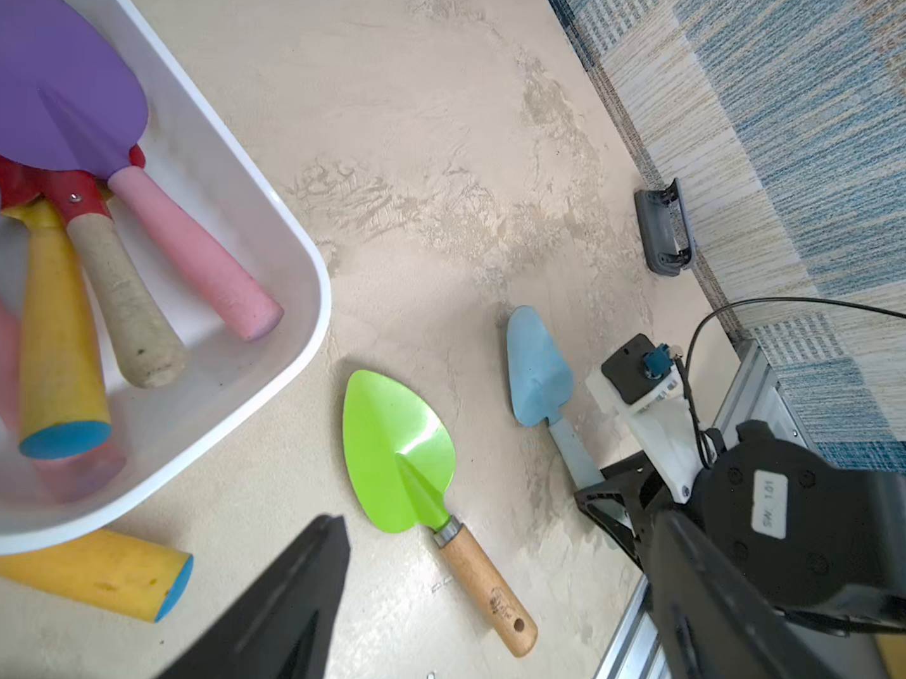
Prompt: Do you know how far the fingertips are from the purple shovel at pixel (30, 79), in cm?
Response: 27.8 cm

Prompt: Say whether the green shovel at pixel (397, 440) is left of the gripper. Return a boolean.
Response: true

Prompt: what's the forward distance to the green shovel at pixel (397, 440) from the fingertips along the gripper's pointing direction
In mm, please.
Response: 149 mm

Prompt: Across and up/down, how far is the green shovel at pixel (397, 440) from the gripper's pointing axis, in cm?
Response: left by 6.9 cm / down by 12.2 cm

